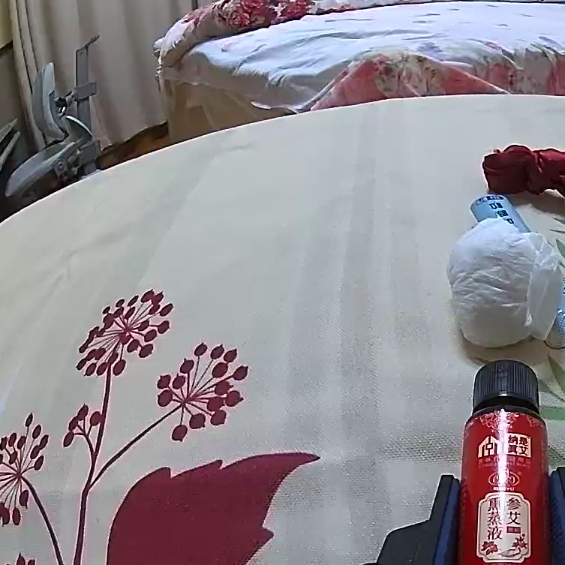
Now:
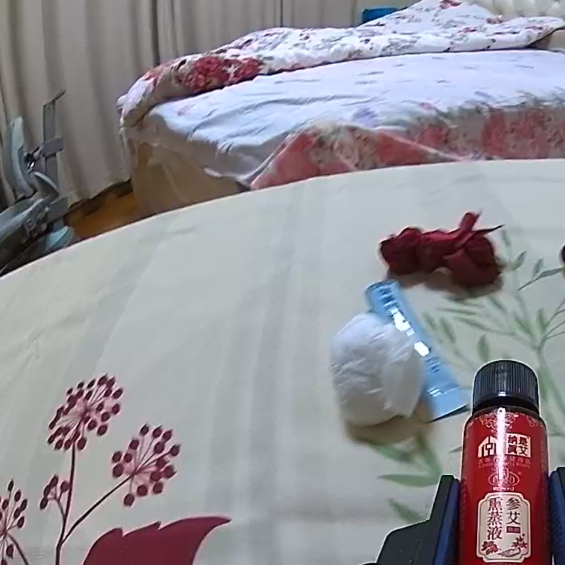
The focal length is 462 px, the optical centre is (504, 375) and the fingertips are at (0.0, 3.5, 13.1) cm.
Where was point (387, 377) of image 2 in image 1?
[532, 288]
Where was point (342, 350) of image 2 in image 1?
[471, 256]
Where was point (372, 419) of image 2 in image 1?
[504, 338]
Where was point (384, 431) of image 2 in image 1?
[511, 355]
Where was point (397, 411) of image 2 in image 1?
[534, 330]
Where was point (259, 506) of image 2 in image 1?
[356, 440]
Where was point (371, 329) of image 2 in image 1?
[507, 234]
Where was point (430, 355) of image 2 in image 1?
[556, 275]
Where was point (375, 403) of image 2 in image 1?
[511, 319]
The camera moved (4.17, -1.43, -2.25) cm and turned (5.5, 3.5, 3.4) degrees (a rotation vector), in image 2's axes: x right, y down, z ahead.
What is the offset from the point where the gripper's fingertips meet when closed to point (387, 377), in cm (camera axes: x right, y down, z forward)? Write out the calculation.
Same point in image 1: (532, 288)
Lens distortion: small
Corrected for the turn = (532, 288) rotated by (-5.5, -3.5, -3.4) degrees = (500, 333)
Disparity in x = 500 - 387 = 113 px
Pixels from centre = 500 - 504 = -4 px
Depth = (focal length * move right - pixels from centre * move ahead) / disparity = (462 * 4.17 - (-4) * (-2.25)) / 113 = (1926.54 - 9) / 113 = 1917.54 / 113 = 17.0 cm
Right of the camera = (x - centre x) * depth / focal length = (387 - 504) * 17.0 / 462 = -4.3 cm
Down from the camera = (y - centre y) * depth / focal length = (377 - 375) * 17.0 / 462 = 0.1 cm
From the fingertips = (right, down, depth) - fingertips = (-4.3, 0.1, 17.0) - (0.0, 3.5, 13.1) = (-4.3, -3.4, 3.9) cm
Would the fingertips close on that exact spot? no
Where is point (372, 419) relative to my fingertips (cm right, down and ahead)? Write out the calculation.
Same point in image 1: (504, 338)
Lens distortion: small
Corrected for the turn = (504, 338) rotated by (-5.5, -3.5, -3.4) degrees = (475, 383)
Disparity in x = 475 - 372 = 103 px
Pixels from centre = 475 - 504 = -29 px
Depth = (focal length * move right - pixels from centre * move ahead) / disparity = (462 * 4.17 - (-29) * (-2.25)) / 103 = (1926.54 - 65.25) / 103 = 1861.29 / 103 = 18.1 cm
Right of the camera = (x - centre x) * depth / focal length = (372 - 504) * 18.1 / 462 = -5.2 cm
Down from the camera = (y - centre y) * depth / focal length = (419 - 375) * 18.1 / 462 = 1.7 cm
From the fingertips = (right, down, depth) - fingertips = (-5.2, 1.7, 18.1) - (0.0, 3.5, 13.1) = (-5.2, -1.8, 5.0) cm
Would the fingertips close on that exact spot? no
